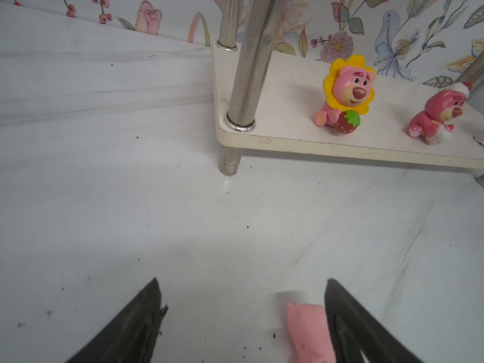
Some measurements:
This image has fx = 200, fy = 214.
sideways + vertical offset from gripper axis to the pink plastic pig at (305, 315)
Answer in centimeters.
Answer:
right by 4.5 cm, down by 6.0 cm
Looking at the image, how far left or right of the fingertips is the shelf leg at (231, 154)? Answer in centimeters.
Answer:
left by 1.0 cm
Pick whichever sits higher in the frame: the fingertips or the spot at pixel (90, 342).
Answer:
the fingertips
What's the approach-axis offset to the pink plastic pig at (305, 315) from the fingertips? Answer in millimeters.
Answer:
26 mm
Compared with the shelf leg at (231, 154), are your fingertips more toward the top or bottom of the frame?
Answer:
bottom
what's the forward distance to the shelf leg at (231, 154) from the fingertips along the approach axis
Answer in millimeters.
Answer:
137 mm
